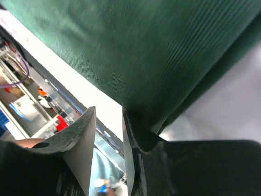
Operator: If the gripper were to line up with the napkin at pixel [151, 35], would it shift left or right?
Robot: right
